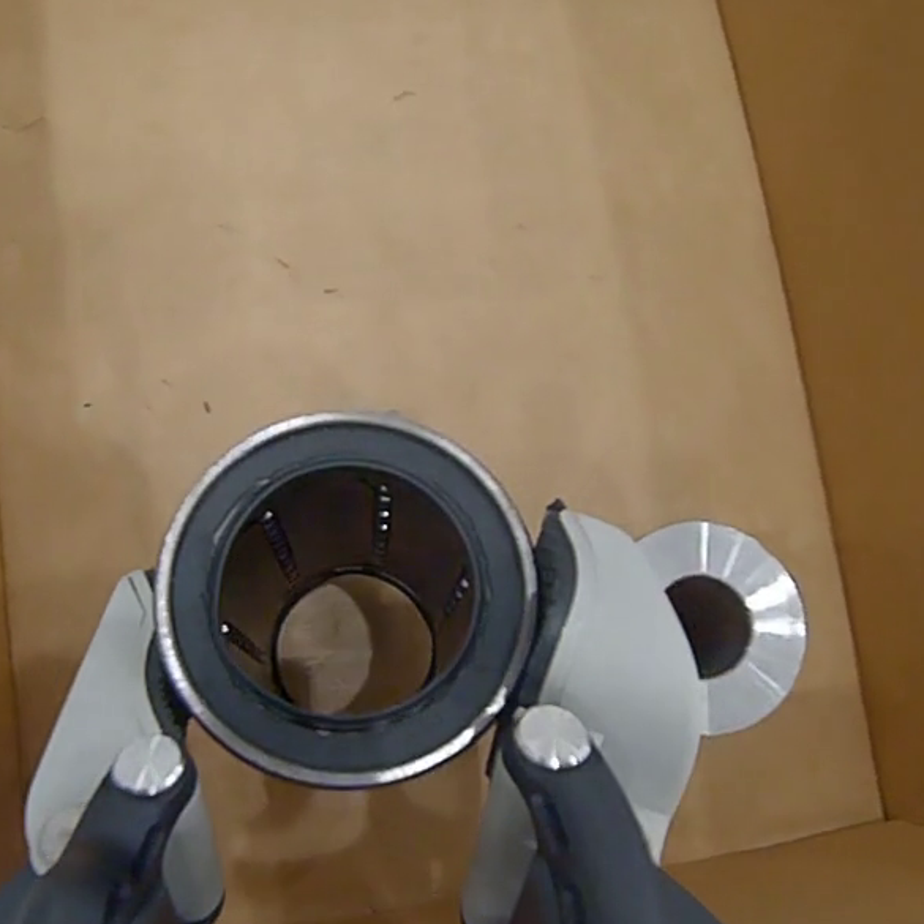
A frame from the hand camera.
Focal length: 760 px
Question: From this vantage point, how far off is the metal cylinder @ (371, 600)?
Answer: 17.8 cm

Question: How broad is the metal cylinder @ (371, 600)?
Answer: 5.3 cm

